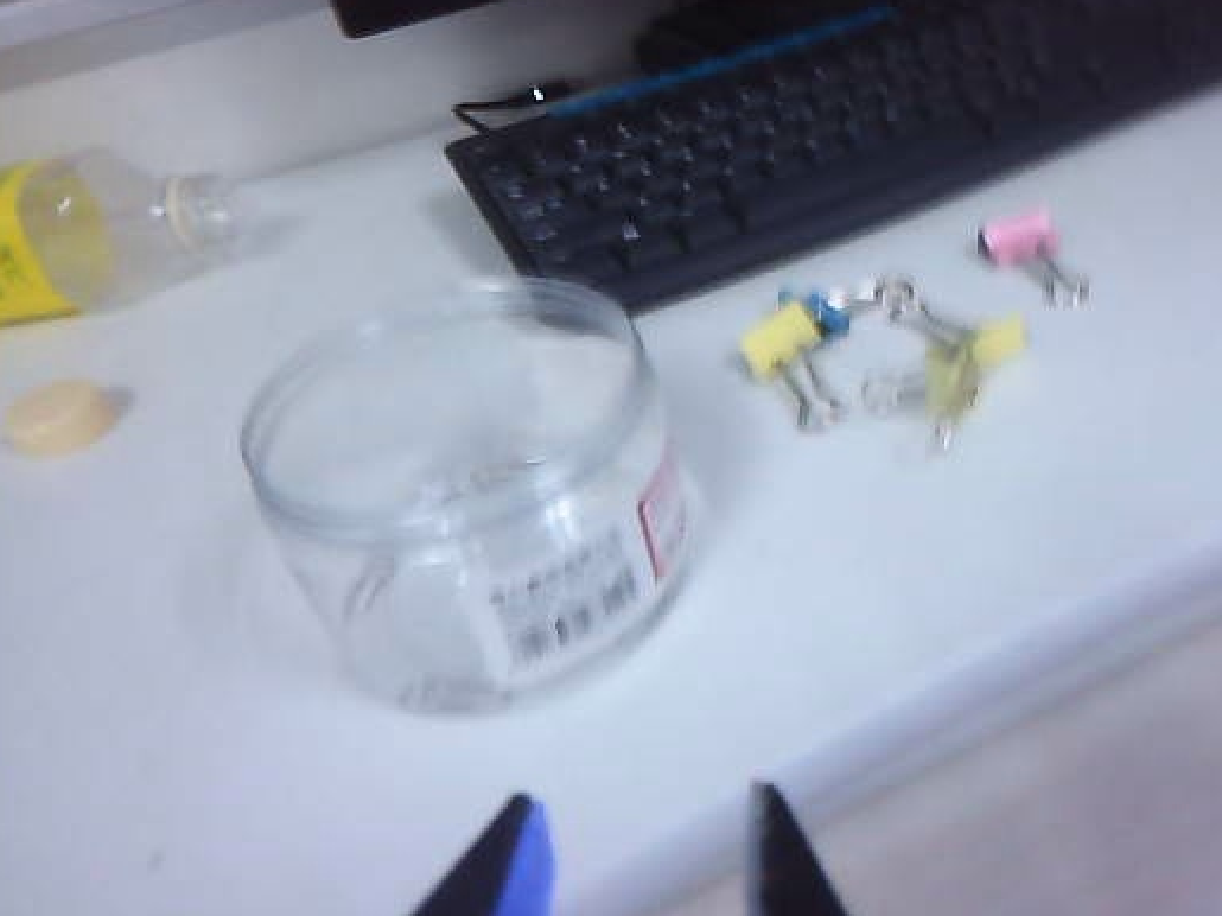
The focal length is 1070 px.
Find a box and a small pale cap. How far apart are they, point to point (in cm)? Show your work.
Box: at (478, 494), depth: about 23.2 cm
Small pale cap: at (60, 418), depth: about 37.6 cm
Difference in the image plane: about 18.2 cm
Depth difference = 37.6 - 23.2 = 14.4 cm
Total distance = sqrt(difference in the image plane^2 + depth difference^2) = sqrt(18.2^2 + 14.4^2) = 23.2 cm
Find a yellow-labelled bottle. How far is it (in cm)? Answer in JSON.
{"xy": [72, 233], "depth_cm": 44.0}
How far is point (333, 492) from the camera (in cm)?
26.8
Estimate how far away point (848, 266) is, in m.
0.41
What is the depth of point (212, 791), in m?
0.26
